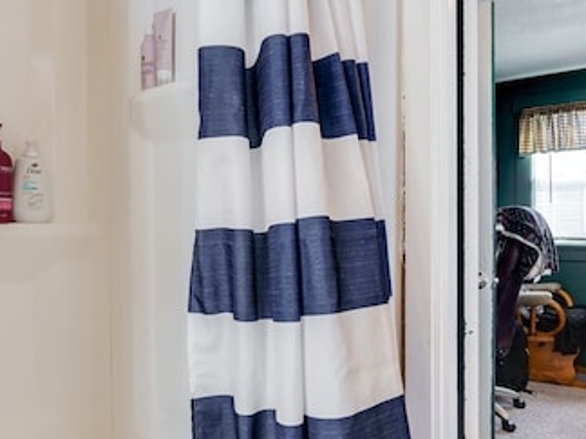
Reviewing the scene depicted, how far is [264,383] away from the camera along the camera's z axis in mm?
1038

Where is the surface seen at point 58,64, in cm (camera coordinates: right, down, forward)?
(-69, -46, 152)

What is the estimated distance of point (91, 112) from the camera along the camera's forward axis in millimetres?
1572

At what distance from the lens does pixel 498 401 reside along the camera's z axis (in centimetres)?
357

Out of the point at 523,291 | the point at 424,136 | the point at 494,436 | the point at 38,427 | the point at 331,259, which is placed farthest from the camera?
the point at 523,291

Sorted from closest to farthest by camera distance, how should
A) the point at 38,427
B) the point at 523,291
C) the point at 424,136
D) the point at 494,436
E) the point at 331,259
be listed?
the point at 331,259, the point at 424,136, the point at 38,427, the point at 494,436, the point at 523,291

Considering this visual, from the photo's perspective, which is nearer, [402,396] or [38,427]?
[402,396]

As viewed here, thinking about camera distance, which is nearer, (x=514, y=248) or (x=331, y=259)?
(x=331, y=259)

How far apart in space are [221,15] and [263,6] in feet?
0.27

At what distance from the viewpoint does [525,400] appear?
3.65m

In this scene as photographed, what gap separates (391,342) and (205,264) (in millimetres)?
393

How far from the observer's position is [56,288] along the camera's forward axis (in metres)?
1.48

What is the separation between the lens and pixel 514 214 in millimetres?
3329

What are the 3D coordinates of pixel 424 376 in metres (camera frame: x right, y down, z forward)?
(0.29, 0.35, 1.18)

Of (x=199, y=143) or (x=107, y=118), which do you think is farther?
(x=107, y=118)

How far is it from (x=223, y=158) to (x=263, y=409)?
0.50 meters

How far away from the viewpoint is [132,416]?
1458 mm

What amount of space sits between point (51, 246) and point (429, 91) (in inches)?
42.7

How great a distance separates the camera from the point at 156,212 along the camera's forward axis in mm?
1405

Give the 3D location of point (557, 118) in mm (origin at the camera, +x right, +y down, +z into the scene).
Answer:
(2318, -891, 4817)

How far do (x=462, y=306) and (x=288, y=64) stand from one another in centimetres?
69

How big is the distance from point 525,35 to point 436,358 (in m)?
3.40

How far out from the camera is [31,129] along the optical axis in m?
1.46
